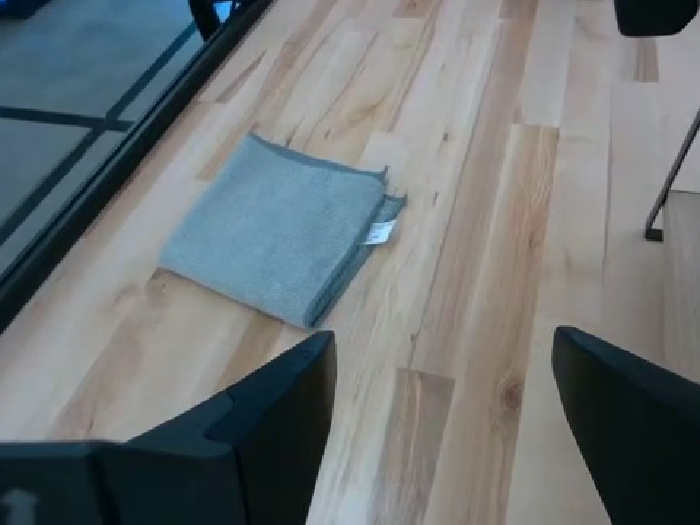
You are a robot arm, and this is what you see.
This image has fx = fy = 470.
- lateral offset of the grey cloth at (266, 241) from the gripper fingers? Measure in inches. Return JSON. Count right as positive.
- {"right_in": -4.6}
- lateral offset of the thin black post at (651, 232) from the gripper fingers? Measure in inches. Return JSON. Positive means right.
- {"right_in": 7.2}
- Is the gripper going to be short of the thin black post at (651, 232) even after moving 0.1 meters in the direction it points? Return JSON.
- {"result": true}
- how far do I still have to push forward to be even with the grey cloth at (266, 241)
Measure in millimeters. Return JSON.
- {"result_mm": 270}
